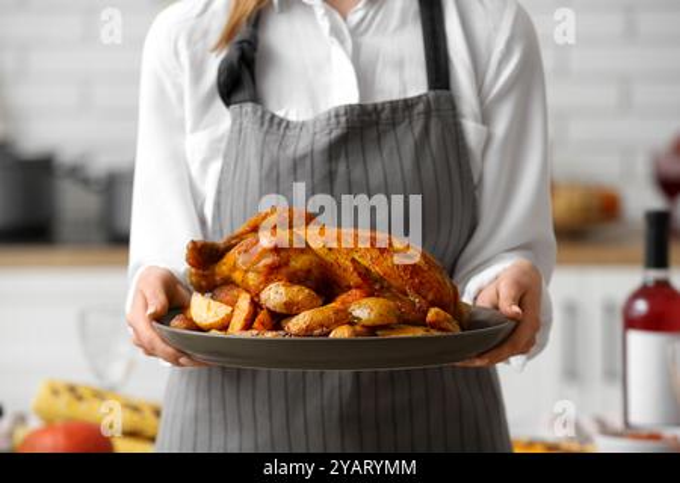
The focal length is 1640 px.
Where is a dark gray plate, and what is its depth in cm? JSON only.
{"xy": [342, 347], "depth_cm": 135.1}
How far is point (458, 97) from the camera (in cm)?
180.2
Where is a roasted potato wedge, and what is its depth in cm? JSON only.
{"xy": [316, 320], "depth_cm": 139.9}
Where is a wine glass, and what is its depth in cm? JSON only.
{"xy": [106, 344], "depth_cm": 207.4}
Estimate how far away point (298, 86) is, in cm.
181.0
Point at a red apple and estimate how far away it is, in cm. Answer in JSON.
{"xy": [67, 439], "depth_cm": 174.4}
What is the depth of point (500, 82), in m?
1.788
